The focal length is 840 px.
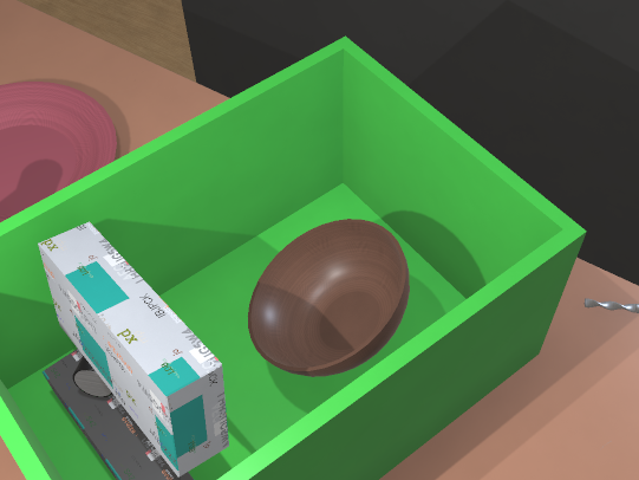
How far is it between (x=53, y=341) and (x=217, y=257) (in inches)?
6.38

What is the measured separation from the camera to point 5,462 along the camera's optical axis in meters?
0.66

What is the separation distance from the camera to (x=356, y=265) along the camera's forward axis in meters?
0.68

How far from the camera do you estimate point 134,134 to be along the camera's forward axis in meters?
0.87

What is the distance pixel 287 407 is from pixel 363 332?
0.09 m

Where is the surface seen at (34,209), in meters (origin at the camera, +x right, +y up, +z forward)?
(-0.201, 0.021, 0.594)

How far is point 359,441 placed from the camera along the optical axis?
1.822ft

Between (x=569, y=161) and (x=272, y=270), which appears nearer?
(x=272, y=270)

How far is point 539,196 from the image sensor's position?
591mm

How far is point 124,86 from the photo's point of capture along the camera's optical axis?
0.92m

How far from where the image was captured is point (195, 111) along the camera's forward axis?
2.918ft

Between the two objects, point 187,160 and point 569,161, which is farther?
point 569,161

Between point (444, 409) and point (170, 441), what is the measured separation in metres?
0.22

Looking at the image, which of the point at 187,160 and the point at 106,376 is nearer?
the point at 106,376

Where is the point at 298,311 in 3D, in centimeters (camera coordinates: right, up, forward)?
(-1.7, -5.8, 68.6)

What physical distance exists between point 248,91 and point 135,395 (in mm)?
253

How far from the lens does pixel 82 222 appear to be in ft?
2.05
